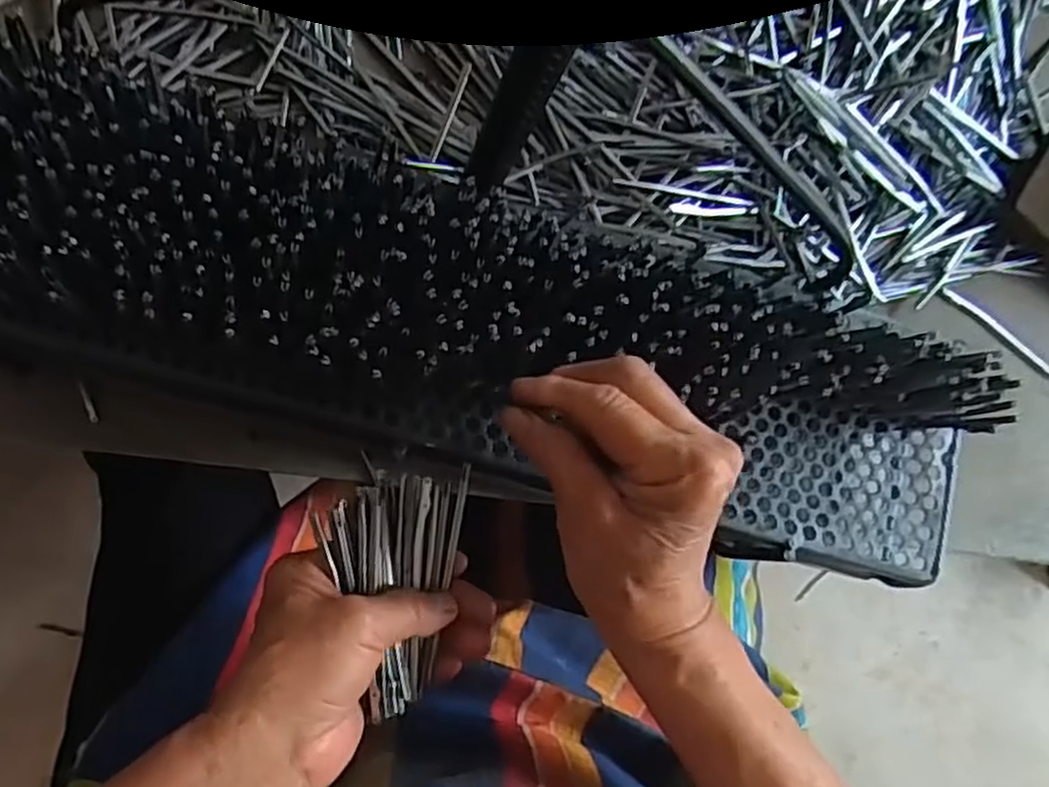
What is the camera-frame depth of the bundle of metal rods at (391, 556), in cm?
33.8
